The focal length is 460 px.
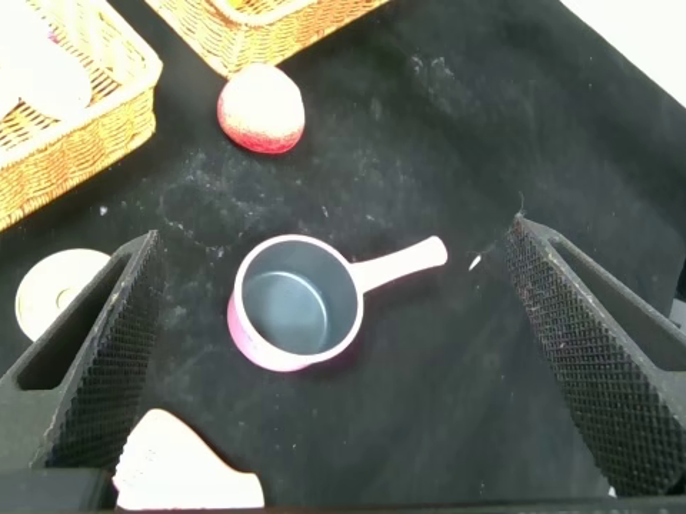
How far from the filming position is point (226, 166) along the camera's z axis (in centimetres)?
38.2

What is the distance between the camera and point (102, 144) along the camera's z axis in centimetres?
31.8

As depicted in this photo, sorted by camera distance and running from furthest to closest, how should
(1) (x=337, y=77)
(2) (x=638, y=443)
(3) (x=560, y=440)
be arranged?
1. (1) (x=337, y=77)
2. (3) (x=560, y=440)
3. (2) (x=638, y=443)

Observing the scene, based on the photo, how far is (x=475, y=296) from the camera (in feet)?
1.393

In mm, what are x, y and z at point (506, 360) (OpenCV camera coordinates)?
(138, 88, 408)

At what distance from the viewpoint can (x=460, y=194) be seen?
1.545 feet

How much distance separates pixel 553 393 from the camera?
41.3 centimetres

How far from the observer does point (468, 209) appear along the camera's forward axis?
466 millimetres

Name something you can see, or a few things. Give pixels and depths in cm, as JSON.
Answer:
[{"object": "pink pot", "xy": [296, 303], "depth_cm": 35.6}]

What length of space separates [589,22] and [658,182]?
278 millimetres

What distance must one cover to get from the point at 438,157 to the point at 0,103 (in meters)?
0.384

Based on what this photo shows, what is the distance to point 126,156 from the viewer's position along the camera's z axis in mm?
351

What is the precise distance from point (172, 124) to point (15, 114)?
115mm

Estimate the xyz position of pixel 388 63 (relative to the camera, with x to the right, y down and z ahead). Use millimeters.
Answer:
(48, -212, 511)

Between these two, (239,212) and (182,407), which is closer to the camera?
(182,407)

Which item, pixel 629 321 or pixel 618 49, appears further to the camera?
pixel 618 49

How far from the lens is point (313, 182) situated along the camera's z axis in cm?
41.0

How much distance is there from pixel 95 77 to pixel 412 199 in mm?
292
